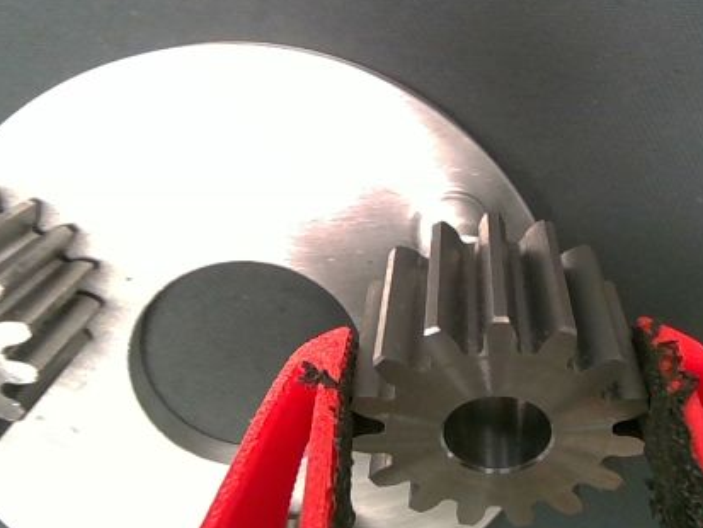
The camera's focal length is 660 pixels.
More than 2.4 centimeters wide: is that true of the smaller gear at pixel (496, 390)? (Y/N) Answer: Y
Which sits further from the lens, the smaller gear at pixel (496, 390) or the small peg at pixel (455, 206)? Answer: The small peg
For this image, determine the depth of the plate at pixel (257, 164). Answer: 13.1 centimeters
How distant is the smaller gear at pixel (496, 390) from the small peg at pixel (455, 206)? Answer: 5.3 centimeters
